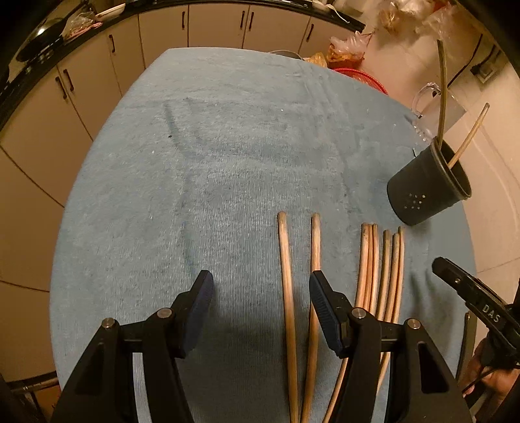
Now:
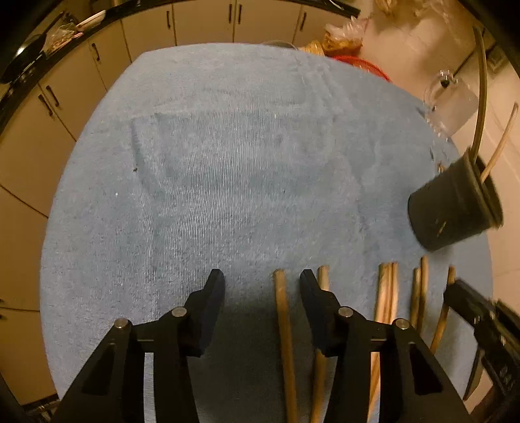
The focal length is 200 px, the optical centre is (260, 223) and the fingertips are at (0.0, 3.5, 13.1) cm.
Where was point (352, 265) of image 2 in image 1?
[338, 218]
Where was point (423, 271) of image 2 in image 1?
[401, 238]
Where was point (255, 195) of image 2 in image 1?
[265, 160]
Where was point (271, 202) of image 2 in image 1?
[277, 166]
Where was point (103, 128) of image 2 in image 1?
[139, 104]
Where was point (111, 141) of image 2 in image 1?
[146, 114]
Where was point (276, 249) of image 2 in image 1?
[279, 198]
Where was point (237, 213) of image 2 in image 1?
[252, 170]
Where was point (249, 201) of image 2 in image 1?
[261, 164]
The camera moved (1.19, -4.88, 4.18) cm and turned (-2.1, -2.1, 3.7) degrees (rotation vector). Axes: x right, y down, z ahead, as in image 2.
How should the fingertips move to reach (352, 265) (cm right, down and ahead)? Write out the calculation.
In image 1: (338, 218)
Lens distortion: too large to triangulate
Estimated depth ≈ 14.2 cm
Right of the camera ≈ 7.3 cm
Down from the camera ≈ 3.2 cm
From the fingertips = (right, down, depth) - fingertips = (7.3, 3.2, 14.2) - (0.0, 3.5, 13.1) = (7.3, -0.3, 1.1) cm
Would the fingertips close on that exact spot? no
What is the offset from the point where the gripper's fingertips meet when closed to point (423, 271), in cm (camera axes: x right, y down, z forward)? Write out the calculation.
In image 1: (401, 238)
Lens distortion: too large to triangulate
Estimated depth ≈ 14.8 cm
Right of the camera ≈ 16.7 cm
Down from the camera ≈ 4.9 cm
From the fingertips = (right, down, depth) - fingertips = (16.7, 4.9, 14.8) - (0.0, 3.5, 13.1) = (16.7, 1.4, 1.7) cm
Would the fingertips close on that exact spot? no
